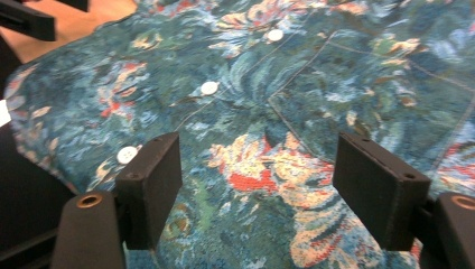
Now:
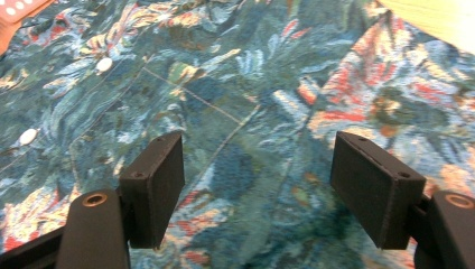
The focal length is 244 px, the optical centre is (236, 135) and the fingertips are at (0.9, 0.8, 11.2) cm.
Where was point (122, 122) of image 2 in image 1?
[326, 84]
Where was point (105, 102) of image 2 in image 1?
[290, 67]
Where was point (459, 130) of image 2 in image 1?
out of view
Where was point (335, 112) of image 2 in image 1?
out of view
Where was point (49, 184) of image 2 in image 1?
[254, 132]
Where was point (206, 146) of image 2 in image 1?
[449, 108]
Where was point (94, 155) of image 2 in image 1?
[306, 109]
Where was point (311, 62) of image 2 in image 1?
out of view
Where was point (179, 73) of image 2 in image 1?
[388, 47]
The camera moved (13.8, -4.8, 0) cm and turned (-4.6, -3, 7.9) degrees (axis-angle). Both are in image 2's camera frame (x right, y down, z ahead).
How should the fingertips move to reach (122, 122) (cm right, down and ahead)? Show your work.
Same point in image 1: (326, 84)
Lens distortion: small
With the camera's turn undone = (326, 84) rotated by (4.6, 3, -7.9) degrees = (333, 48)
Disparity in x = 333 - 122 = 211 px
Pixels from centre = 333 - 236 = 97 px
Depth = (focal length * move right - pixels from centre * move ahead) / disparity = (244 * 13.8 - 97 * 0) / 211 = (3367.2 - 0) / 211 = 3367.2 / 211 = 16.0 cm
Right of the camera = (x - centre x) * depth / focal length = (122 - 236) * 16.0 / 244 = -7.5 cm
Down from the camera = (y - centre y) * depth / focal length = (122 - 135) * 16.0 / 244 = -0.9 cm
Offset = (right, down, depth) - fingertips = (-7.5, -0.9, 16.0) - (0.9, 0.8, 11.2) = (-8.4, -1.7, 4.8) cm
Is that point where the fingertips would close? no
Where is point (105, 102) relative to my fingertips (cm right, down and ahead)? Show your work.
Same point in image 1: (290, 67)
Lens distortion: small
With the camera's turn undone = (290, 67) rotated by (4.6, 3, -7.9) degrees = (294, 36)
Disparity in x = 294 - 105 = 189 px
Pixels from centre = 294 - 236 = 58 px
Depth = (focal length * move right - pixels from centre * move ahead) / disparity = (244 * 13.8 - 58 * 0) / 189 = (3367.2 - 0) / 189 = 3367.2 / 189 = 17.8 cm
Right of the camera = (x - centre x) * depth / focal length = (105 - 236) * 17.8 / 244 = -9.6 cm
Down from the camera = (y - centre y) * depth / focal length = (102 - 135) * 17.8 / 244 = -2.4 cm
Offset = (right, down, depth) - fingertips = (-9.6, -2.4, 17.8) - (0.9, 0.8, 11.2) = (-10.5, -3.2, 6.6) cm
Is that point where the fingertips would close? no
